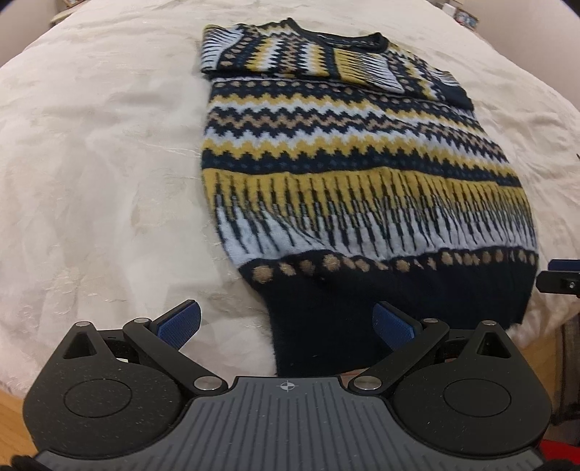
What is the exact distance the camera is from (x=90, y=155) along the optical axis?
201mm

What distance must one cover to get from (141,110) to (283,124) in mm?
153

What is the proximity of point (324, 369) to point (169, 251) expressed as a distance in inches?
5.21

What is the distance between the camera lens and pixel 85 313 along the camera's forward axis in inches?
5.82

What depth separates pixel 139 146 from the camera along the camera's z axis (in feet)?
0.705

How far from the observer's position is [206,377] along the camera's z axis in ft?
0.209

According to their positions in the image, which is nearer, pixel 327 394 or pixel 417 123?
pixel 327 394

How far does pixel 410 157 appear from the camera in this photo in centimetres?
24.9

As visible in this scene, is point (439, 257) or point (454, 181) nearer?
point (439, 257)

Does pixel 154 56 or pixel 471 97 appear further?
pixel 471 97

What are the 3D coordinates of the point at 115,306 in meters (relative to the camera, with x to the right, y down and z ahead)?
(-0.116, 0.042, 0.157)

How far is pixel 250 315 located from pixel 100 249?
4.88 inches

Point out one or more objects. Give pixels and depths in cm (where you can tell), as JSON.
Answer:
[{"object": "sweater", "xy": [362, 163], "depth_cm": 24.2}, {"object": "dark ribbed hem", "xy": [400, 304]}]

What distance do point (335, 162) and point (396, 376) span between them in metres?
0.203

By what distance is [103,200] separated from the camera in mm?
187

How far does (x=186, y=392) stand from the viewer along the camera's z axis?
0.060m

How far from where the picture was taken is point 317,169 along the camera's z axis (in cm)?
23.1

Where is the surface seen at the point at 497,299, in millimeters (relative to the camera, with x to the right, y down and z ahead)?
(204, 52, 200)
